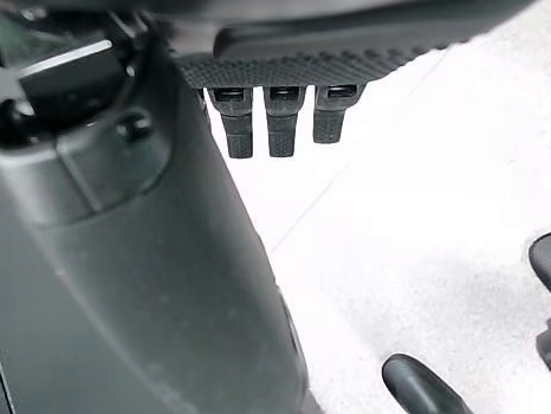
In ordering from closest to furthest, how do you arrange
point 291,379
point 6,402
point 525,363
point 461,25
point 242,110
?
point 461,25 < point 291,379 < point 242,110 < point 6,402 < point 525,363

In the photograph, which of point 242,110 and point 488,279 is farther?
point 488,279

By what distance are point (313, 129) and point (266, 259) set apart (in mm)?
92

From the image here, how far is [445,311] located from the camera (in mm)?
531

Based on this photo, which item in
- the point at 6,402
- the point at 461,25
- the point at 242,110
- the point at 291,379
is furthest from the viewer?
the point at 6,402

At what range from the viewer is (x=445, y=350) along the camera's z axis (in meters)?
0.528

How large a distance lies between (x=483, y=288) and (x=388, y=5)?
546 mm

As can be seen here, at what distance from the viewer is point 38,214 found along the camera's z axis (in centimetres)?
5.1

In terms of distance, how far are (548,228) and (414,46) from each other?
0.525 metres

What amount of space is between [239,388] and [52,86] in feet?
0.223

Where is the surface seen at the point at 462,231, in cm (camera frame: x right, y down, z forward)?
(25.5, 3.2, 52.6)

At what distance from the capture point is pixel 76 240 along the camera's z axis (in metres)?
0.053

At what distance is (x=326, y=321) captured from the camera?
1.960ft

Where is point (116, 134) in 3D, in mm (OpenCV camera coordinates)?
(-23, -11, 49)

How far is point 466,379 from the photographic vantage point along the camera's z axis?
516mm

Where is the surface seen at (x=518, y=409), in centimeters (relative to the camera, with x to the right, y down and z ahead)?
(29.8, 25.0, 48.8)

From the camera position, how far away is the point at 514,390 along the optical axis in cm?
49.1

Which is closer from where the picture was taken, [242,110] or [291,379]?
[291,379]

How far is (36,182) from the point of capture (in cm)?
4.8

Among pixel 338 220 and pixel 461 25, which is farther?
pixel 338 220

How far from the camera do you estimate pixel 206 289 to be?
67 mm

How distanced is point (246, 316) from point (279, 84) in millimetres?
57

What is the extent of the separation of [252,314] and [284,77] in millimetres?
54
